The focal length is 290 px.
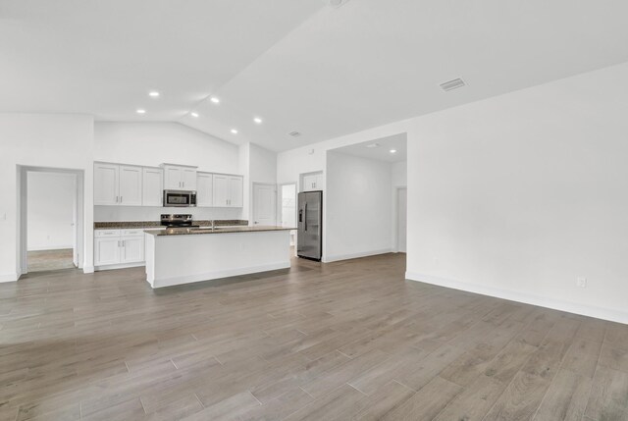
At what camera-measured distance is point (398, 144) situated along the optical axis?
6.60 m

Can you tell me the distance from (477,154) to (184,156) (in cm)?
681

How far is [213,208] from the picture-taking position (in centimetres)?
825

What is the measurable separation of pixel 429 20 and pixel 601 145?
2.62m

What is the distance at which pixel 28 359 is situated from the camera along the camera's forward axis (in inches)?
98.6

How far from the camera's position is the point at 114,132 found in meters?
6.78

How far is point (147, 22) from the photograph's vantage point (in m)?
3.11

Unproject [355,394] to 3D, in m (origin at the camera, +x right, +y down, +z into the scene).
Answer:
(0.29, 1.30, 2.04)

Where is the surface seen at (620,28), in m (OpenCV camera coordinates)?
(3.09, -1.83, 2.93)

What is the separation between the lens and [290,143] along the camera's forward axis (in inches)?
309

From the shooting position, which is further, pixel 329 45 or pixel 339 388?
pixel 329 45

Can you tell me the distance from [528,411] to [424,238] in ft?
11.5

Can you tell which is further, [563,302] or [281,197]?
[281,197]

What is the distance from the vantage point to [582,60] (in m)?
3.42

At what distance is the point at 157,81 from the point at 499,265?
610 cm

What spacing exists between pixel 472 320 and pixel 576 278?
61.2 inches

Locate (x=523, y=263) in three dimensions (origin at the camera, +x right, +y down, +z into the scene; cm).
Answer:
(298, 75, 412)

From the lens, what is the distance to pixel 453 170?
4832 millimetres

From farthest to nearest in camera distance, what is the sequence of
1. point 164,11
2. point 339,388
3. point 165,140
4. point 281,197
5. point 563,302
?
point 281,197
point 165,140
point 563,302
point 164,11
point 339,388

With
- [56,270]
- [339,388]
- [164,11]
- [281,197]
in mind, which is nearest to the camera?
[339,388]

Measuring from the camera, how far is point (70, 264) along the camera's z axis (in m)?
6.65

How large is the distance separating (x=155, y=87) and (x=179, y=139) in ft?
9.17

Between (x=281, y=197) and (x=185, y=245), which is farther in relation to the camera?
(x=281, y=197)
